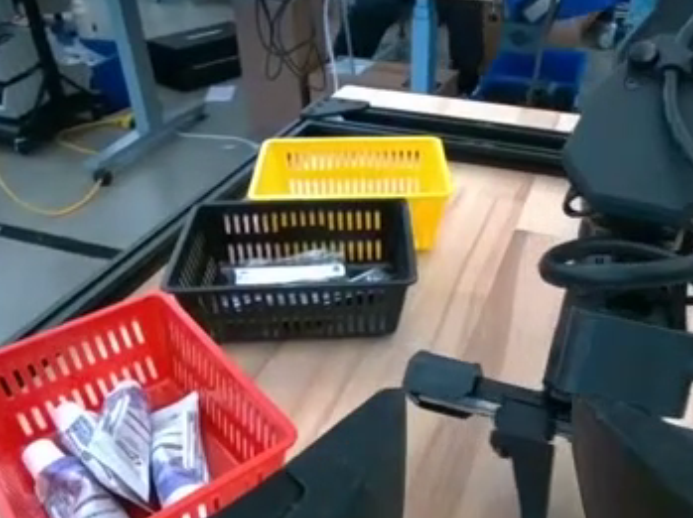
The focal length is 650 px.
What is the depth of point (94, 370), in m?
0.361
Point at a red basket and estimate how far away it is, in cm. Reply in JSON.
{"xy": [139, 342], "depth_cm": 37.3}
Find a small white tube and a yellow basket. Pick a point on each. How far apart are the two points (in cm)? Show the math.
Small white tube: at (179, 467), depth: about 31.3 cm
Yellow basket: at (316, 167), depth: about 56.8 cm
Offset across the image: about 20.4 cm
Depth offset = 56.8 - 31.3 = 25.5 cm
Total distance = sqrt(offset across the image^2 + depth offset^2) = sqrt(20.4^2 + 25.5^2) = 32.7 cm
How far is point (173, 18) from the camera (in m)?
3.541
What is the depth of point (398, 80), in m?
2.465
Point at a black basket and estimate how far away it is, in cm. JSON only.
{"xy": [237, 233], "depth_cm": 47.2}
